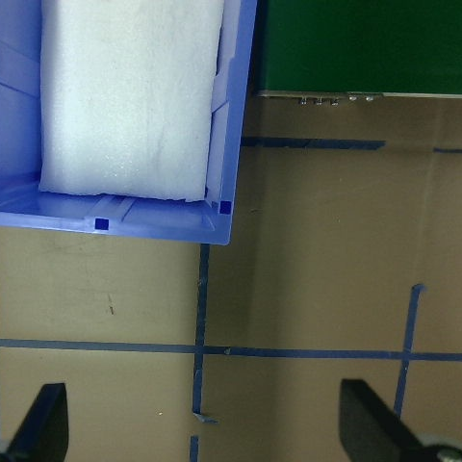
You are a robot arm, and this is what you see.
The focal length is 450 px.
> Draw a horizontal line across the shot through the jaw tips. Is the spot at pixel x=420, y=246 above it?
Yes.
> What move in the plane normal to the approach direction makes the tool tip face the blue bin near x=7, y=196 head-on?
The alignment correction needed for the blue bin near x=7, y=196 in the tool frame is 14.9 centimetres to the left and 6.3 centimetres up.
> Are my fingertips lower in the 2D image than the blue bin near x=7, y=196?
Yes.
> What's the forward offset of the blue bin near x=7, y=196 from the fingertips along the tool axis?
The blue bin near x=7, y=196 lies ahead of the gripper tips, along the gripper axis, by 22.8 centimetres.
